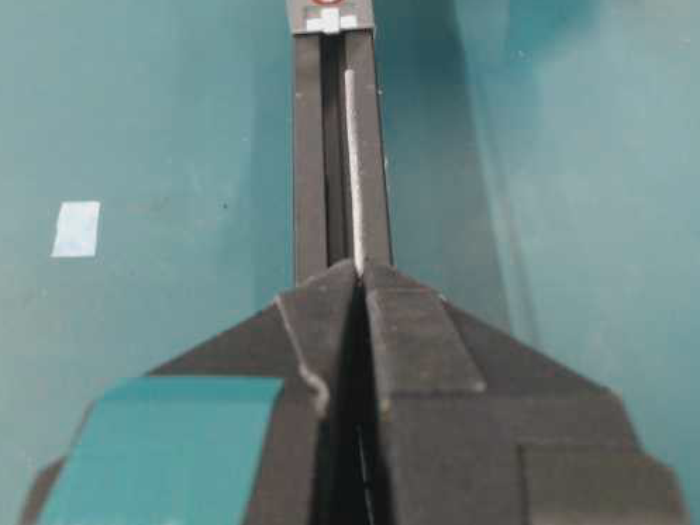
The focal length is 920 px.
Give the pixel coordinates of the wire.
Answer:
(355,163)

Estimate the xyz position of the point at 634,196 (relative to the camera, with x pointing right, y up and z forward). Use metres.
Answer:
(0.073, 0.017, 0.232)

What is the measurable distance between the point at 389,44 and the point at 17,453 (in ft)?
0.49

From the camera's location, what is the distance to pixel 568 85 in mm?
255

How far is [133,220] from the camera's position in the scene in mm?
234

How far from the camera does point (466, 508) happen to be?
0.07 meters

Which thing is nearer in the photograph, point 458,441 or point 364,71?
point 458,441

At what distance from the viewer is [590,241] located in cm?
22.6

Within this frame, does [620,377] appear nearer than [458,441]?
No

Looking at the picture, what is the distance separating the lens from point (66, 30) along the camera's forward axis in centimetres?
27.2

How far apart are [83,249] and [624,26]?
0.17 metres

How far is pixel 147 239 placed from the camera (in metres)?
0.23

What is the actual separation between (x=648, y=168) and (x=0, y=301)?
0.17 m

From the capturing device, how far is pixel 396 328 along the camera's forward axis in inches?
4.24

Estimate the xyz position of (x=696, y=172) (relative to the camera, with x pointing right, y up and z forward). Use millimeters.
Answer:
(90, 23, 236)

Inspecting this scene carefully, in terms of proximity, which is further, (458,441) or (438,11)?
(438,11)

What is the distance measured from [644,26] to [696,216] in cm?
6.9

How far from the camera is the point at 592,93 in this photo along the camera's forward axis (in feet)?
0.83
